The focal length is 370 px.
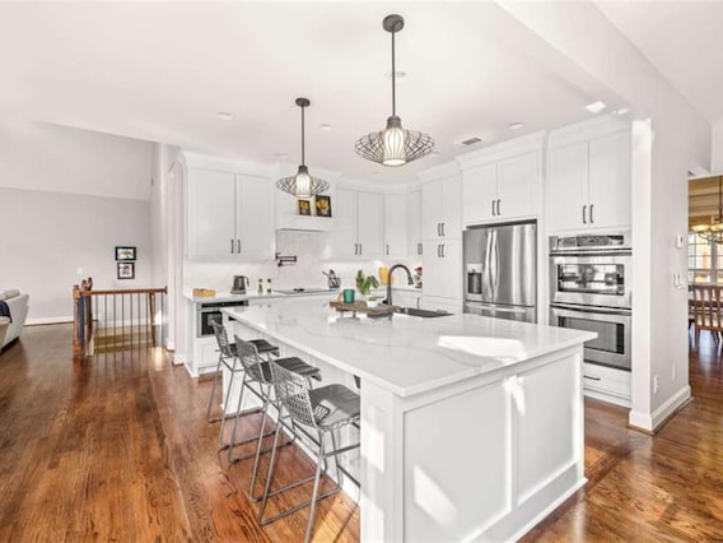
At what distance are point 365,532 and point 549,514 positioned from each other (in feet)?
3.49

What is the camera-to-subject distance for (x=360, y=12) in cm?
189

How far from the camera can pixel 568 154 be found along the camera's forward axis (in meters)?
3.47

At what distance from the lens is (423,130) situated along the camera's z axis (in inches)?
141

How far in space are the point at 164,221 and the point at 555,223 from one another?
5.22 m

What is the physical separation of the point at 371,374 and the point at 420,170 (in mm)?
4198

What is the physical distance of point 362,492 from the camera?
1419mm

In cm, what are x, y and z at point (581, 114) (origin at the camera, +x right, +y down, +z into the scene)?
(185, -132, 313)

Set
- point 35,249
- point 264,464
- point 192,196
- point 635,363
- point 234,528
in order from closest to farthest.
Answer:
1. point 234,528
2. point 264,464
3. point 635,363
4. point 192,196
5. point 35,249

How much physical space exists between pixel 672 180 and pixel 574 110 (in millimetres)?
966

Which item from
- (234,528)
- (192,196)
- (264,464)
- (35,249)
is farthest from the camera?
(35,249)

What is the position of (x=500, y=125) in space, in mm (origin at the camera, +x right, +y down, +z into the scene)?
(1281, -1339, 3413)

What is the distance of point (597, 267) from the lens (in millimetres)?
3261

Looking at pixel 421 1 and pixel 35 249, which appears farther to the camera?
pixel 35 249

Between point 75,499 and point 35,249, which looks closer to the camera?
point 75,499

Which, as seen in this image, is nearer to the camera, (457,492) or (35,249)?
(457,492)

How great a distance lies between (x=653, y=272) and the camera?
276 cm

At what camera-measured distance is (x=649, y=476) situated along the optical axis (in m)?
2.21

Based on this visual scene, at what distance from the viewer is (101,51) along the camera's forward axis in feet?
7.29

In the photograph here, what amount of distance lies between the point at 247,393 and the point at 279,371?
1.56 metres

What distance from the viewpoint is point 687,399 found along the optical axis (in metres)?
3.29

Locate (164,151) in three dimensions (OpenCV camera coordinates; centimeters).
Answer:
(-286, -175, 541)

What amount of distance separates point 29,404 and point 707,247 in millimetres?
11277
